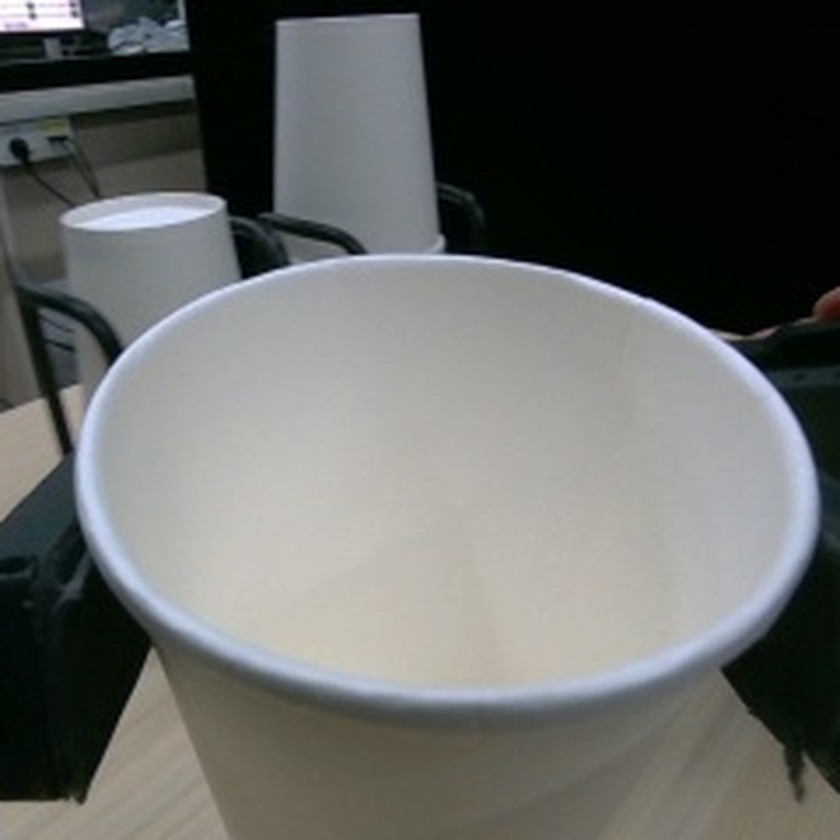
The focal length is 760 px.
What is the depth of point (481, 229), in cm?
32.3
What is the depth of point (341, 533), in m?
0.103
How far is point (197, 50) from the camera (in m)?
1.247
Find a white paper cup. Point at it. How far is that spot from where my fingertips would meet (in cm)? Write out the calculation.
Where the fingertips would meet: pixel (425, 470), depth ~ 11.4 cm
White paper cup: pixel (351, 134), depth ~ 28.2 cm
Ahead = object depth - fingertip depth = 28.2 - 11.4 = 16.8 cm
Right of the fingertips ~ -1.3 cm
Down from the fingertips ~ -11.4 cm
Total distance = sqrt(ahead**2 + right**2 + down**2) = sqrt(16.8**2 + (-1.3)**2 + (-11.4)**2) = 20.3 cm
